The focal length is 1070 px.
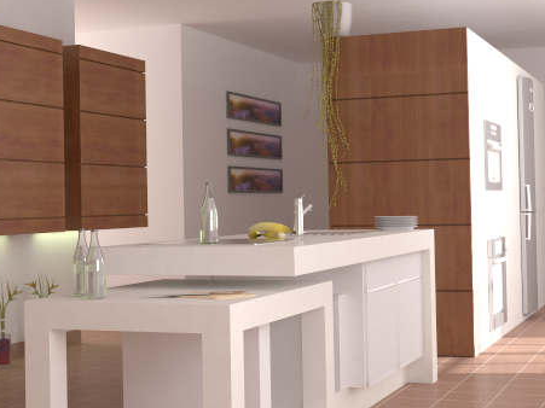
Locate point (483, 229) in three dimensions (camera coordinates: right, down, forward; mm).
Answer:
(1353, 165, 6889)

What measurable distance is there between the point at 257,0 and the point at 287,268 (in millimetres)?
4767

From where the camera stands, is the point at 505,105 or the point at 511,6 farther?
the point at 511,6

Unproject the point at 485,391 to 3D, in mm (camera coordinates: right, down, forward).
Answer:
(1049, 926, 5331)

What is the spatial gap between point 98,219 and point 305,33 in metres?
3.47

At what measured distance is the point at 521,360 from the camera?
634 cm

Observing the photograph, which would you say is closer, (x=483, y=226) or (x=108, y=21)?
(x=483, y=226)

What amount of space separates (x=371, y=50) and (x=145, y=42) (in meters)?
3.07

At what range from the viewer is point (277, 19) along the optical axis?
899cm

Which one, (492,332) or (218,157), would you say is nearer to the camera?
(492,332)

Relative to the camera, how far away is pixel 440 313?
6.56m

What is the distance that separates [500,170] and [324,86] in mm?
1557

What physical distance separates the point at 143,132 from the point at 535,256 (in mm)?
3338

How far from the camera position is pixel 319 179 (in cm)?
1181

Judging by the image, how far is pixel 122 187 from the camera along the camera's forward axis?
736cm

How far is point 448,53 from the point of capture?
6.53 m

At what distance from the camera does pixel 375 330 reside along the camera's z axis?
15.5ft

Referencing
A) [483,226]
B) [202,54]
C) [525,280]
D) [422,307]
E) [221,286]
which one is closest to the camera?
[221,286]

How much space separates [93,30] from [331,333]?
19.2ft

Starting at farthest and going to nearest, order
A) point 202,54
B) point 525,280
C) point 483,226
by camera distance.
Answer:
point 202,54, point 525,280, point 483,226

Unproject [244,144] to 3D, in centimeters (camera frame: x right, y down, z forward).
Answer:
(-27, -58, 1035)

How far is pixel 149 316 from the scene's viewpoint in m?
3.35

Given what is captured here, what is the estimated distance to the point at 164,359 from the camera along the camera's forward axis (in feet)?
12.7
